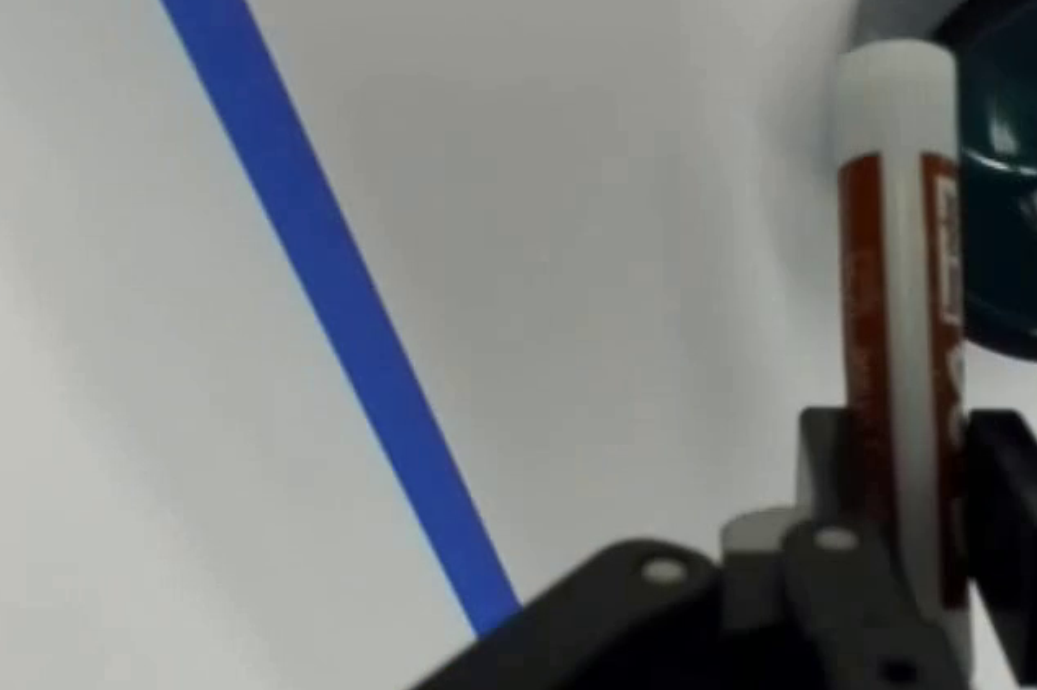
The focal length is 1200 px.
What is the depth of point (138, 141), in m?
0.36
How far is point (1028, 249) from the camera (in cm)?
29.2
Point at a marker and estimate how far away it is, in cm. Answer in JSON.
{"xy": [895, 77], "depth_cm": 17.4}
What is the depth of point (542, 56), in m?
0.34
